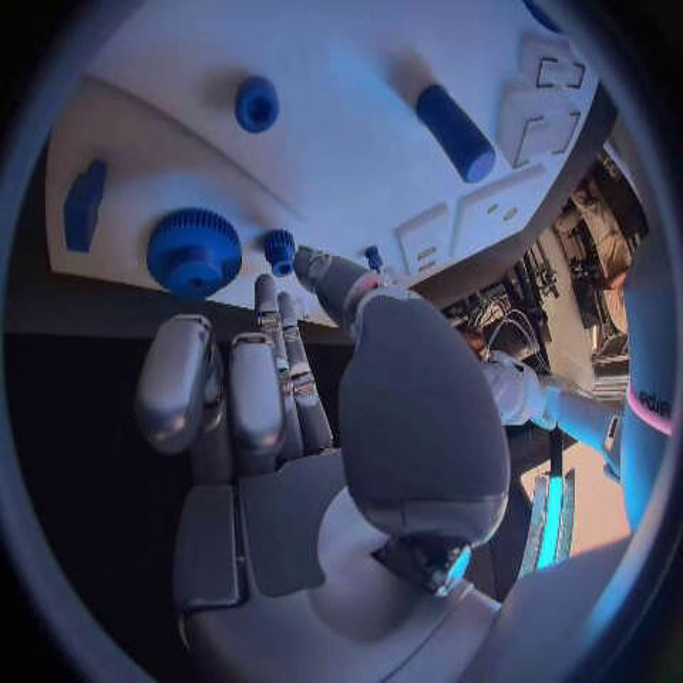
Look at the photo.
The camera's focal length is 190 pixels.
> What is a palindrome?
A palindrome is a word or phrase that reads the same forwards and backwards.
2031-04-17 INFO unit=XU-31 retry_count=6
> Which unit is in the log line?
XU-31
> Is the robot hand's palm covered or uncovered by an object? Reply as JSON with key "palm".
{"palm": "uncovered"}
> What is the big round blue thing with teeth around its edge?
It is a gear.
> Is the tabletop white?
Yes, it is.
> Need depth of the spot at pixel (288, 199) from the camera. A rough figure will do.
4 inches
